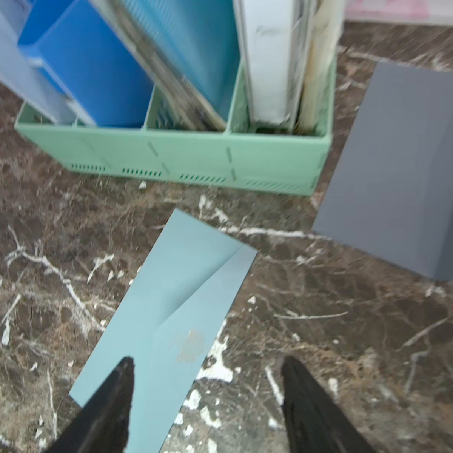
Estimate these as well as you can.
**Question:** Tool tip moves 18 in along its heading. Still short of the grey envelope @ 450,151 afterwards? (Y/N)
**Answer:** N

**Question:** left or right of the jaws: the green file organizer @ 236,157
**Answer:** For the green file organizer @ 236,157, it's right.

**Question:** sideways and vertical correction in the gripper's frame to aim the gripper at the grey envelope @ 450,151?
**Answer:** The gripper should go 9.7 in to the right and 1.4 in up.

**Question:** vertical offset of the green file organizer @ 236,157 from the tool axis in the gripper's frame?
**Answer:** You'd move 1.4 in up.

